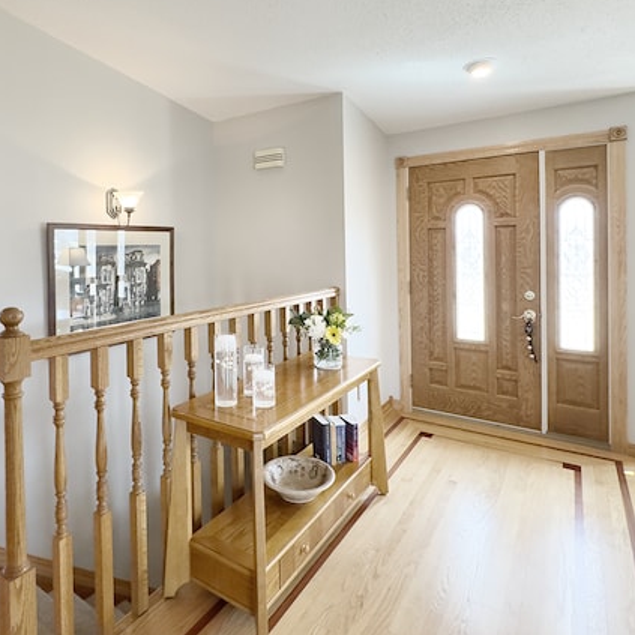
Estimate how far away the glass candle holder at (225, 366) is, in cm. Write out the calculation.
Endpoints: (226, 334), (225, 408)
True size ~ 28.5 cm
Size in pixels = sqrt((226 - 225)**2 + (408 - 334)**2) = 74 px
Focal length ~ 460 px
Distance from the camera = focal length * true size / size in pixels = 460 * 28.5 / 74 = 177.2 cm
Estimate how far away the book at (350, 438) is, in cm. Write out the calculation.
Endpoints: (349, 415), (353, 462)
True size ~ 24.4 cm
Size in pixels = sqrt((353 - 349)**2 + (462 - 415)**2) = 47 px
Distance from the camera = focal length * true size / size in pixels = 460 * 24.4 / 47 = 238.8 cm
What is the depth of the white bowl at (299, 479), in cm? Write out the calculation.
Endpoints: (264, 479), (335, 479)
True size ~ 33.4 cm
Size in pixels = 335 - 264 = 71 px
Distance from the camera = focal length * true size / size in pixels = 460 * 33.4 / 71 = 216.4 cm
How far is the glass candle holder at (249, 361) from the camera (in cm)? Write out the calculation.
Endpoints: (252, 343), (251, 396)
True size ~ 22.5 cm
Size in pixels = sqrt((252 - 251)**2 + (396 - 343)**2) = 53 px
Distance from the camera = focal length * true size / size in pixels = 460 * 22.5 / 53 = 195.3 cm
